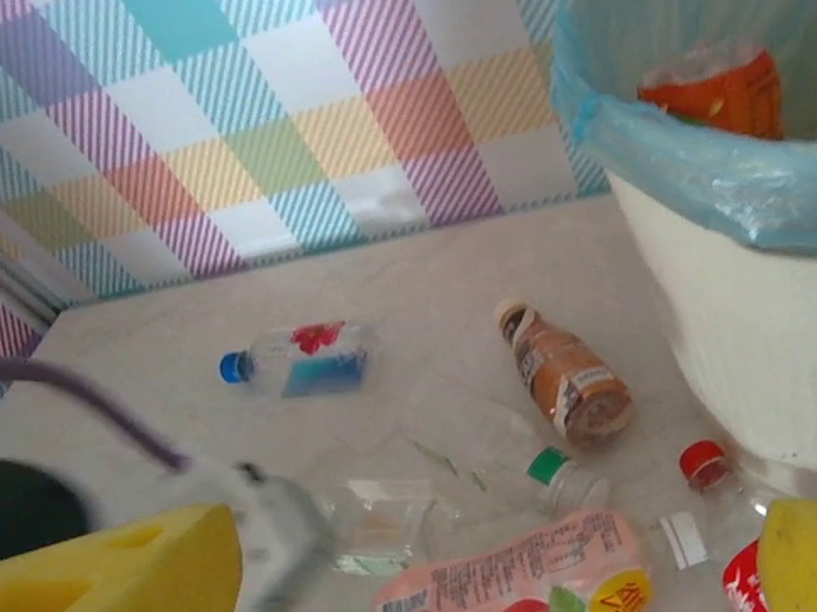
(1) If the photo is rotated 180 degrees, on which side of the cap near (704, 451) does the orange bottle near (575, 389) appear, right or left?
Solution: right
(2) Should someone who says the orange bottle near (575, 389) appears right of the gripper in the wrist camera view be corrected?
Solution: no
